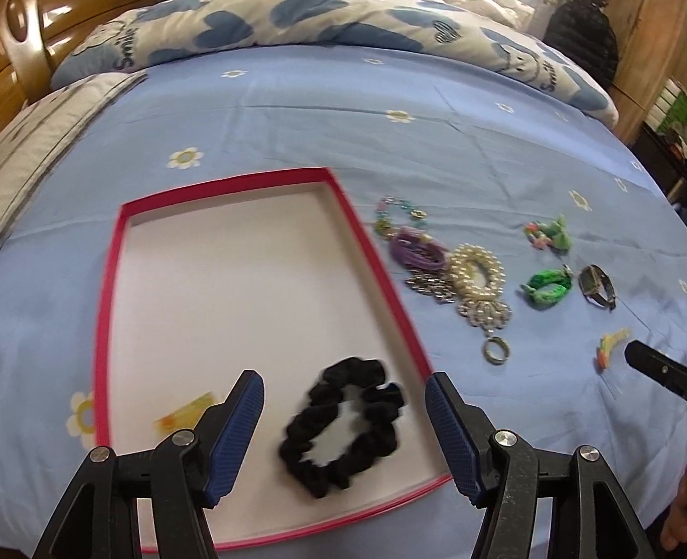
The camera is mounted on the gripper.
- nearer the camera, the surface at <236, 126> or the red-rimmed tray at <102, 319>: the red-rimmed tray at <102, 319>
- nearer the camera, the black scrunchie at <342, 427> or the bedsheet at <309, 118>: the black scrunchie
- nearer the camera, the surface at <358, 316> or the surface at <566, 283>: the surface at <358, 316>
